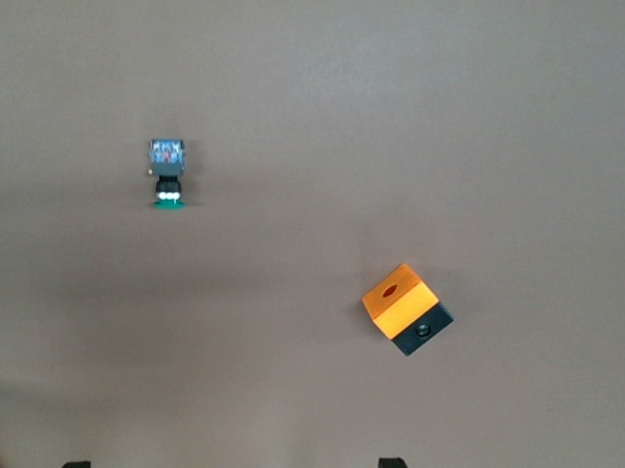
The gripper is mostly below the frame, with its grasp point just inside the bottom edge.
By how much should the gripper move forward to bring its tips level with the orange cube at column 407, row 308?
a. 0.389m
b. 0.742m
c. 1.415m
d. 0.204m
a.
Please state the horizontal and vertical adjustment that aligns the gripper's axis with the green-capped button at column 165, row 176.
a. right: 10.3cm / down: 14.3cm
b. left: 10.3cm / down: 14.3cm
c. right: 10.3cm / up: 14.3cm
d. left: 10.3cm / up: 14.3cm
d.
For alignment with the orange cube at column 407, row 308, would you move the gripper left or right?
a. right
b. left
a.
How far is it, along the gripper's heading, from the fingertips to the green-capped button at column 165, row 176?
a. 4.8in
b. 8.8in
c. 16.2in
c.
